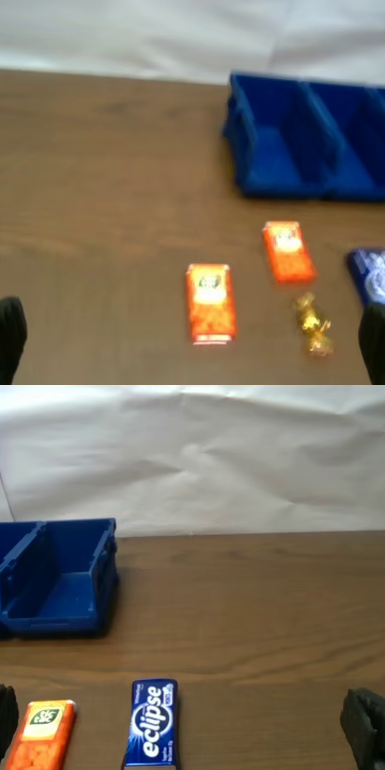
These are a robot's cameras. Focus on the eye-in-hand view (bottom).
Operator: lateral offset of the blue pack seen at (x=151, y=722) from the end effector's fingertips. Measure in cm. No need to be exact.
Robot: left by 3cm
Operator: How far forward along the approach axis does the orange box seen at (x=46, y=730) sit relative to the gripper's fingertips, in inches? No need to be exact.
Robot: 4in
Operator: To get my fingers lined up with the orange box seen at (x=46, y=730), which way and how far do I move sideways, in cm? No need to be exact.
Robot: left by 11cm
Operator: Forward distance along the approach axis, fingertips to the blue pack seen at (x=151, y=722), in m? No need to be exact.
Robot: 0.11m
